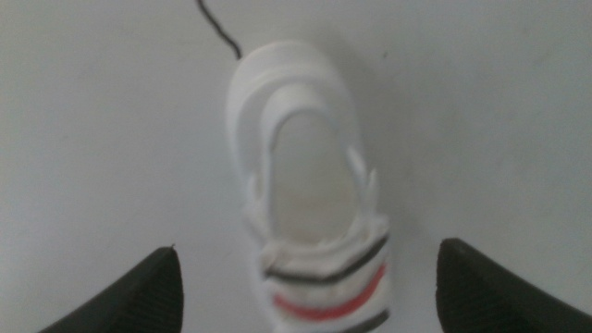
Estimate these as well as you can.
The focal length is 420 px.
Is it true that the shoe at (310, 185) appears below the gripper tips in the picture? No.
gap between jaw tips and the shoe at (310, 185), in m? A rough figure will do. About 0.04 m.
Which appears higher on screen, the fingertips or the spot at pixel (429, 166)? The spot at pixel (429, 166).
